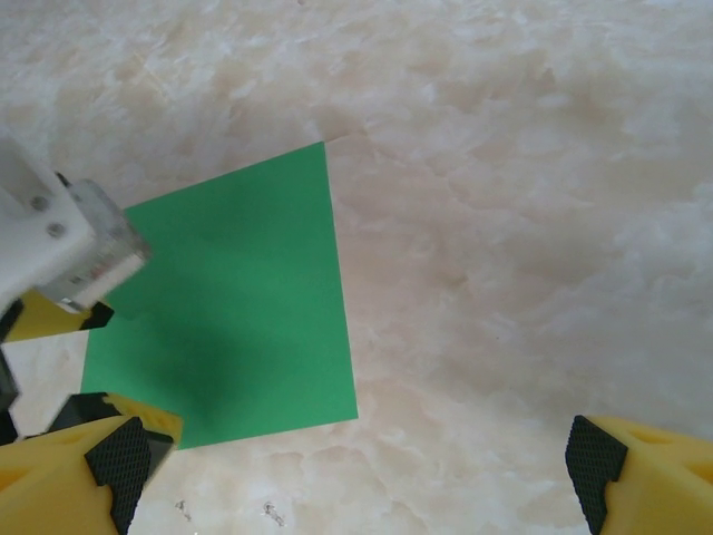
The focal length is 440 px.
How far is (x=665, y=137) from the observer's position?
23.6 centimetres

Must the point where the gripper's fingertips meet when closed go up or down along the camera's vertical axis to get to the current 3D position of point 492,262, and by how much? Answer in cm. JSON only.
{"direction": "up", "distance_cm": 4.1}

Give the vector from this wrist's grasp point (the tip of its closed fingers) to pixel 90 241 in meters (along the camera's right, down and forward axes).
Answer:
(-0.101, -0.047, 0.070)

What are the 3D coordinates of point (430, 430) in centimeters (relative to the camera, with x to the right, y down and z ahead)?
(3.6, 7.8, 21.5)

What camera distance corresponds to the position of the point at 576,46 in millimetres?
278

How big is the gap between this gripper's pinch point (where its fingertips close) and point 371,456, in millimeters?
138

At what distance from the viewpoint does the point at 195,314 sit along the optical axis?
28.6cm

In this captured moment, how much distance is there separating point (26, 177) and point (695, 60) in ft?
1.127

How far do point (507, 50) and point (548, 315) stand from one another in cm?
18.7

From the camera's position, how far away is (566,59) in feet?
0.905

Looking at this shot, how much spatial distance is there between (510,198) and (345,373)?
0.136m

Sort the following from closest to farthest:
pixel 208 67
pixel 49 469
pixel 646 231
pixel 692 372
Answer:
pixel 49 469, pixel 692 372, pixel 646 231, pixel 208 67

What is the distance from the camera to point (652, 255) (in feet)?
0.705

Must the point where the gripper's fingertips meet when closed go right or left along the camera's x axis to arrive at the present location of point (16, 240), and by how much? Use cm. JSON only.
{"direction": "left", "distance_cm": 12.6}

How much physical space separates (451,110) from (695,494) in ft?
0.872

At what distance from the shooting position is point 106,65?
447 mm

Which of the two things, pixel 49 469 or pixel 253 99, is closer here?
pixel 49 469

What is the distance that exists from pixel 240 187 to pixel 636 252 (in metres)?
0.252

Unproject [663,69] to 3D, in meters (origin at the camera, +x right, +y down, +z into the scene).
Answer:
(0.179, -0.118, 0.253)

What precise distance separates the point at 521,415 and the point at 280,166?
22.4 centimetres

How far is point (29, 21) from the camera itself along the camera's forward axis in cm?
54.5

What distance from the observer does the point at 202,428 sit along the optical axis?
0.253 meters

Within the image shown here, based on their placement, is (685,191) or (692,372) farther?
(685,191)

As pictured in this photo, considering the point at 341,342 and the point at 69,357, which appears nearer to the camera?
the point at 341,342

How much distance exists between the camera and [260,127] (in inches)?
13.31

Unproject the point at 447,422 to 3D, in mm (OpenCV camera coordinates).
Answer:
(44, 74, 214)

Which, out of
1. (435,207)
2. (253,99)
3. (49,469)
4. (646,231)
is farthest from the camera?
(253,99)
